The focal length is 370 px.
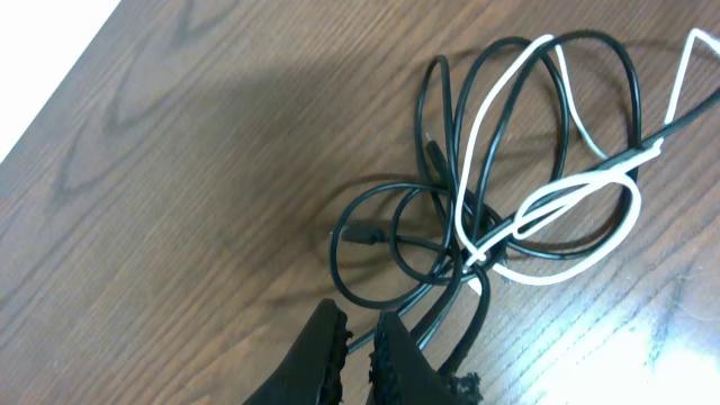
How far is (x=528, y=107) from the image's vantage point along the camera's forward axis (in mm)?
251

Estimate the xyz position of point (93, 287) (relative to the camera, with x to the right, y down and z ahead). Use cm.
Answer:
(-24.5, 7.7, 33.0)

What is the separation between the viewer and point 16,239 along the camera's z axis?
0.36 meters

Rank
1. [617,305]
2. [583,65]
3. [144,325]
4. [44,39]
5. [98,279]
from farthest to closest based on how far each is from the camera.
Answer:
[44,39]
[98,279]
[144,325]
[583,65]
[617,305]

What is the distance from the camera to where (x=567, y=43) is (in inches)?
9.85

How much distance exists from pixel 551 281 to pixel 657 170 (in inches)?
3.72

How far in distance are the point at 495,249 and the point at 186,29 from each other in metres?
0.34

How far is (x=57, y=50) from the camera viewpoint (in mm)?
365

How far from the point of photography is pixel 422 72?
27.5 cm

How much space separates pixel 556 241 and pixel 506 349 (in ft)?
0.25

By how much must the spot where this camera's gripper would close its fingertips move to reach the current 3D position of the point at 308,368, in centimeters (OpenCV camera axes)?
(-0.9, -0.4, -3.0)

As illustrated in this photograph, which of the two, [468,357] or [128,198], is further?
[128,198]

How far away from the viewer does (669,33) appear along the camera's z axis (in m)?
0.23

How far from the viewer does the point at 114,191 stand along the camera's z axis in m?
0.34

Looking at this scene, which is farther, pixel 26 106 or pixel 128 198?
pixel 26 106

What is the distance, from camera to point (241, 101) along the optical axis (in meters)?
0.32

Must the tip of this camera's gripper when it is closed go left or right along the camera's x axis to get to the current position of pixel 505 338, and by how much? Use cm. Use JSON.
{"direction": "right", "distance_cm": 9.3}

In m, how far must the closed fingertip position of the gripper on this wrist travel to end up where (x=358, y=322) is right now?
0.17

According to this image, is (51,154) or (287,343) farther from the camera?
(51,154)

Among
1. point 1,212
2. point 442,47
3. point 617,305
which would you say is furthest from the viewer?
point 1,212

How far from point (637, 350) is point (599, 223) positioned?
77mm

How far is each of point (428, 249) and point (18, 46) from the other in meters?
0.42

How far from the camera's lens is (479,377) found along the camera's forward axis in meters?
0.23

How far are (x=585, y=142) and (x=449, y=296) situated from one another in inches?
5.31

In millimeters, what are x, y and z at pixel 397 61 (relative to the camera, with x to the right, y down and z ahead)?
(27, -109, 282)

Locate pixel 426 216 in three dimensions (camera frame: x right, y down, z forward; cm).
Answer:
(4.6, 1.0, 25.9)

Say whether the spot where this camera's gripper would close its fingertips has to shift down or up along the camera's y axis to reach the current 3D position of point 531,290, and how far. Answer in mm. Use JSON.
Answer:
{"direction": "down", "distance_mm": 23}
